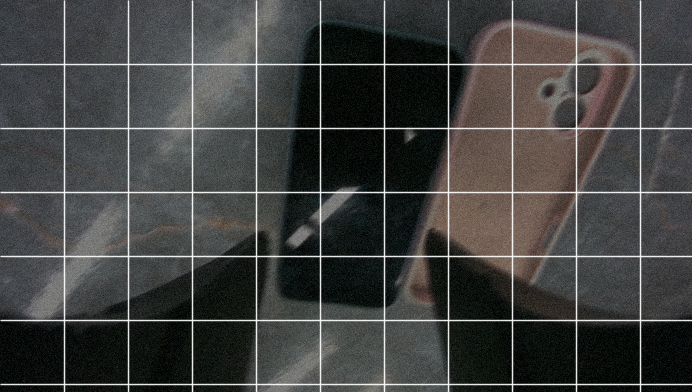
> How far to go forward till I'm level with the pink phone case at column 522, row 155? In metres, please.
About 0.050 metres.
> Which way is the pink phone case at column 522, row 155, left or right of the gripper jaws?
Right.
